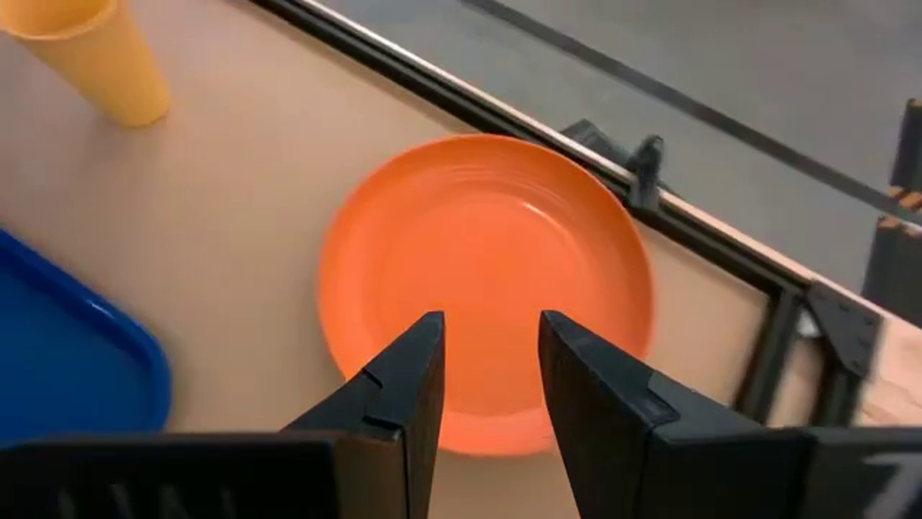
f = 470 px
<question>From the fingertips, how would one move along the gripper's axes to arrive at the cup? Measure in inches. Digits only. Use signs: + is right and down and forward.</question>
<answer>(-10.8, -3.4, 10.2)</answer>
